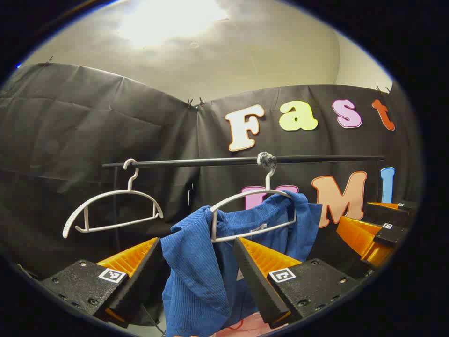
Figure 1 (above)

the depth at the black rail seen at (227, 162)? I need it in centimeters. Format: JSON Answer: {"value_cm": 30.5}
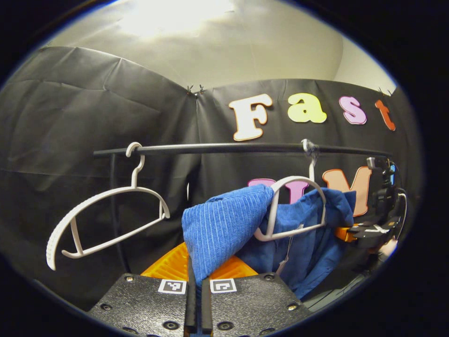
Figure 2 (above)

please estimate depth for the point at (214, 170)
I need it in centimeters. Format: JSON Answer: {"value_cm": 82.4}
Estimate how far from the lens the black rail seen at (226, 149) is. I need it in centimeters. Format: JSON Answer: {"value_cm": 23.6}
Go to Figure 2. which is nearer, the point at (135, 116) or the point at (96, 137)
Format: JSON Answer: {"value": "point at (96, 137)"}
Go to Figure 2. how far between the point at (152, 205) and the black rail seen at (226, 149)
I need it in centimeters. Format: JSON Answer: {"value_cm": 50.8}
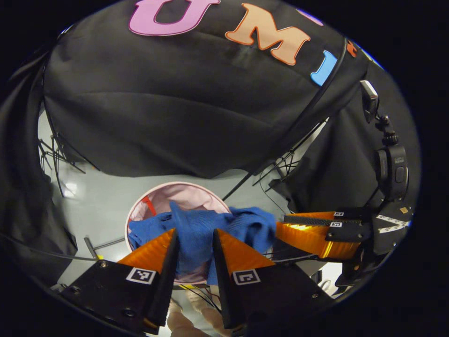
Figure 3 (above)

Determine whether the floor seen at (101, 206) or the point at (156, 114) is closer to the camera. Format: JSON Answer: {"value": "point at (156, 114)"}
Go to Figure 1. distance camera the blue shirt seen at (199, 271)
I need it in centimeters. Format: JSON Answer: {"value_cm": 15.5}
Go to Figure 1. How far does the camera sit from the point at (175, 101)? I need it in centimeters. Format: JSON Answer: {"value_cm": 89.6}
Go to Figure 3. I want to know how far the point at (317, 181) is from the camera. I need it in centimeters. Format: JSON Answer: {"value_cm": 89.5}
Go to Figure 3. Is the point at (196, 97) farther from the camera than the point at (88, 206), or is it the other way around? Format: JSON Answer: {"value": "point at (88, 206)"}
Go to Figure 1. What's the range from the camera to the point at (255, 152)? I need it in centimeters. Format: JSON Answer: {"value_cm": 80.6}
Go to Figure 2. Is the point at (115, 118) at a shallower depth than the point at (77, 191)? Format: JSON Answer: {"value": false}
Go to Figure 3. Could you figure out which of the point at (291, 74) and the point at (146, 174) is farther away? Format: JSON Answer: {"value": "point at (146, 174)"}
